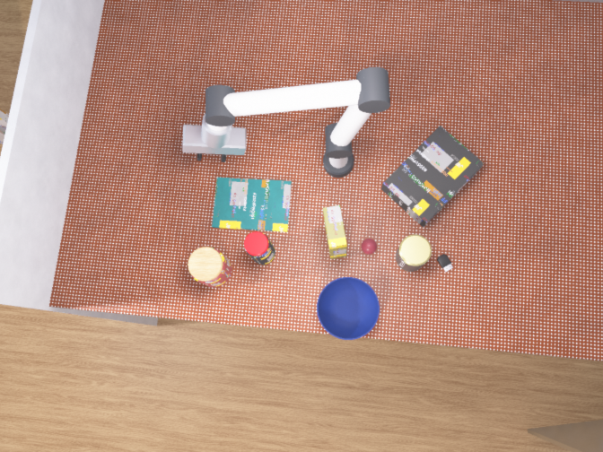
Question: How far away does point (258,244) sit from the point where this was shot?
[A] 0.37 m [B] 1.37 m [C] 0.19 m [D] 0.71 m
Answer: [B] 1.37 m

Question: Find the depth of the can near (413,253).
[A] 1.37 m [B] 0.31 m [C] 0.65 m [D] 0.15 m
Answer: [A] 1.37 m

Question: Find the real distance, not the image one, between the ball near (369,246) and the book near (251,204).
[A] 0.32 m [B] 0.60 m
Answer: [A] 0.32 m

